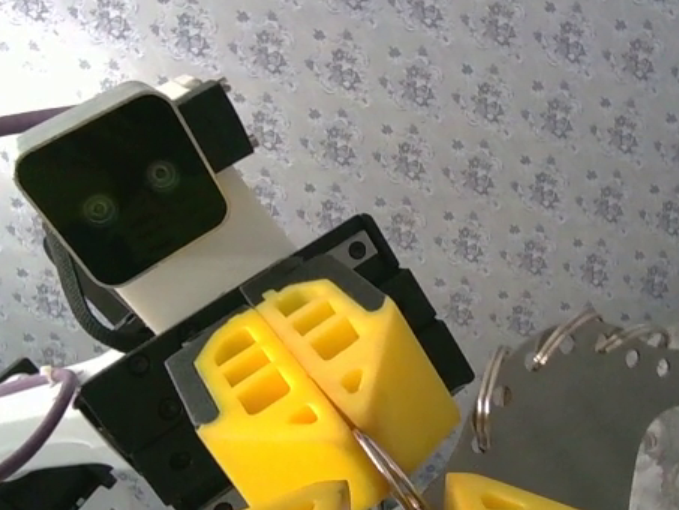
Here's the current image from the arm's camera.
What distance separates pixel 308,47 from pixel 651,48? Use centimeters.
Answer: 40.5 cm
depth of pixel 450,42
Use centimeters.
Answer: 67.8 cm
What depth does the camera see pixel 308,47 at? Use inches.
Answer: 26.9 in
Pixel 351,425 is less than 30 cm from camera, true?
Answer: Yes
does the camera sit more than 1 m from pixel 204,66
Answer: No
